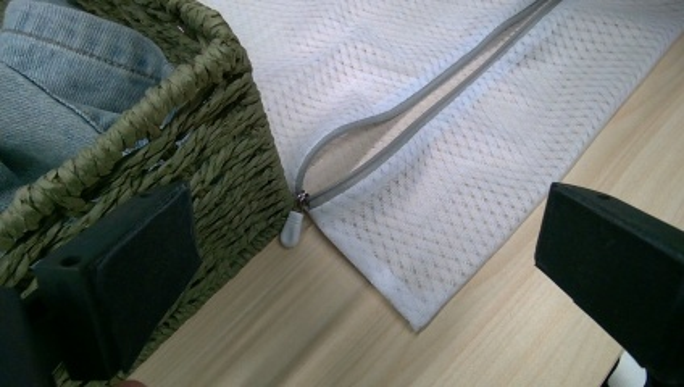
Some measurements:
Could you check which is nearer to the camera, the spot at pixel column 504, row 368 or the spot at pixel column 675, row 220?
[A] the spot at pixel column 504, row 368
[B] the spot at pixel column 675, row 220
[A] the spot at pixel column 504, row 368
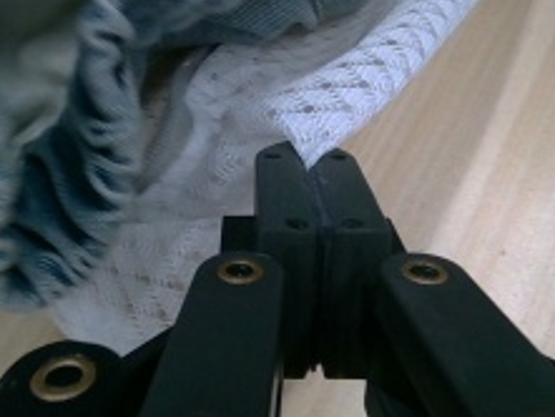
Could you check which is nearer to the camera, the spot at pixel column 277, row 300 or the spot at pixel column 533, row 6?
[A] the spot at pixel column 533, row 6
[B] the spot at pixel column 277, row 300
[B] the spot at pixel column 277, row 300
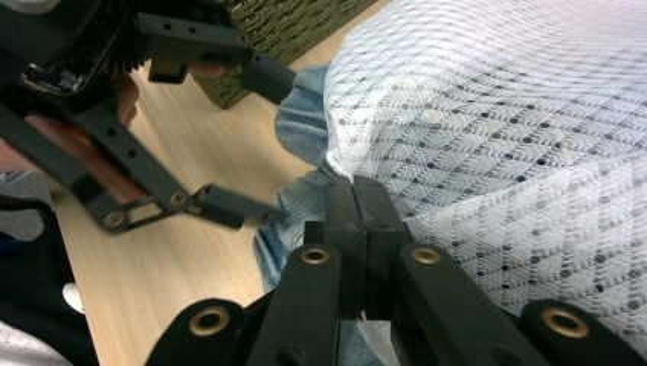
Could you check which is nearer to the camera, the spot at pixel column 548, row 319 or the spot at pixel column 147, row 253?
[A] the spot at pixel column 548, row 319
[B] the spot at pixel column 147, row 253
[A] the spot at pixel column 548, row 319
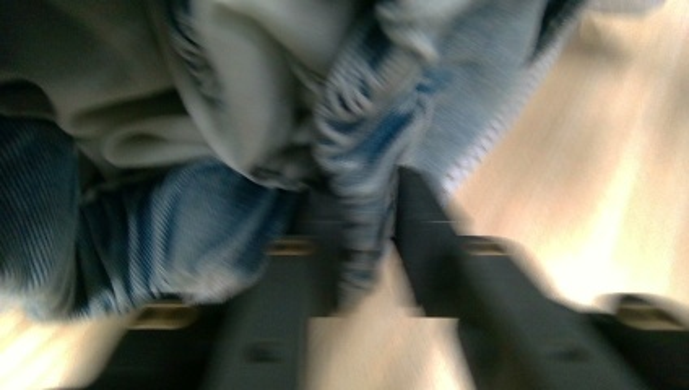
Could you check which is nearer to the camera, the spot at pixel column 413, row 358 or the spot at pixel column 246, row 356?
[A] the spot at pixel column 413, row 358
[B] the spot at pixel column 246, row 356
[B] the spot at pixel column 246, row 356
